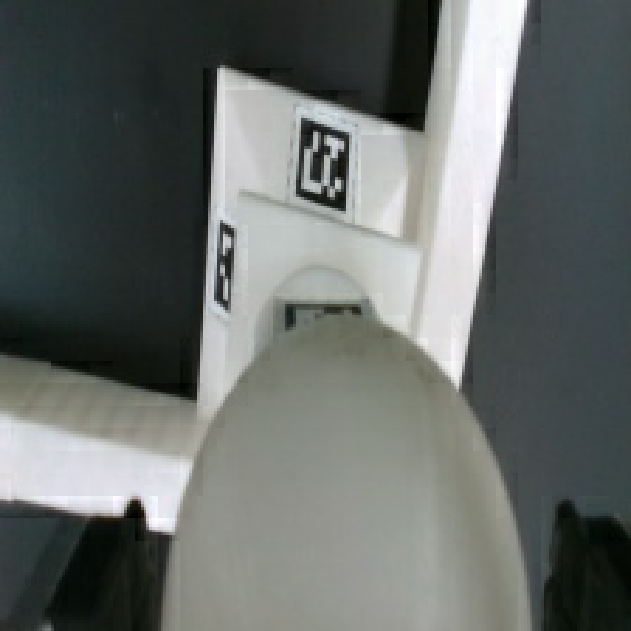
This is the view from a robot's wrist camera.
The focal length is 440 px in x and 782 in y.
(1) Find the depth of the surface at (401, 88).
Solution: The camera is 187 mm from the surface at (401, 88).
(2) Which one is less deep in the scene, the surface at (266, 235) or the surface at (483, 314)?
Solution: The surface at (266, 235) is closest.
(3) If I'm looking through this camera, how far away is the surface at (184, 601)?
Solution: Roughly 64 mm from the viewpoint.
(4) Estimate the camera's range to the surface at (280, 423).
Solution: Its depth is about 65 mm.
(5) What's the camera depth reading for the surface at (15, 277)?
Solution: That's 190 mm.
